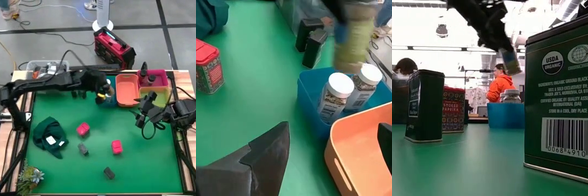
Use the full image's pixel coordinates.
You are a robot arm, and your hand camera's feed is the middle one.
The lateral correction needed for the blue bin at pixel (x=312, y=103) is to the left.
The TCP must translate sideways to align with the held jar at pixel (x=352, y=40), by 27 millimeters to the right.
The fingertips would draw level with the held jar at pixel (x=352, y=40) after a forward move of 120 millimeters.
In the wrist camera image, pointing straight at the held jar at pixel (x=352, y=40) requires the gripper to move up.
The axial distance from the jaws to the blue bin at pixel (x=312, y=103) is 189 millimeters.
